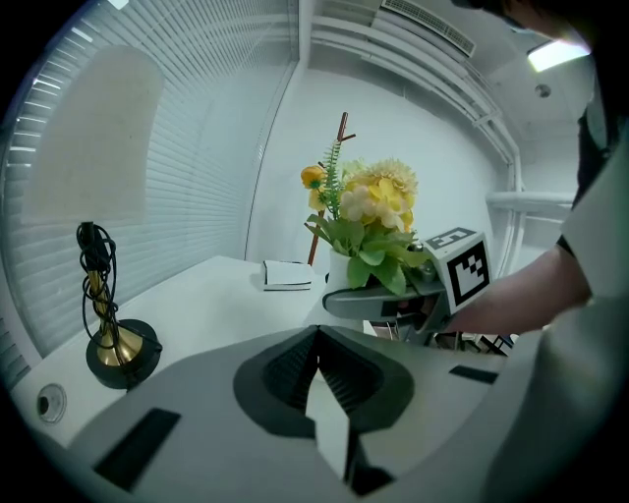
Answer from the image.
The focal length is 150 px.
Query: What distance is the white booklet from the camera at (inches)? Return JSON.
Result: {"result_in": 17.6}
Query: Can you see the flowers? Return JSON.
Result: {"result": true}
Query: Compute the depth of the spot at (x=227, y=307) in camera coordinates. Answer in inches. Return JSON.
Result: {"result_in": 12.3}
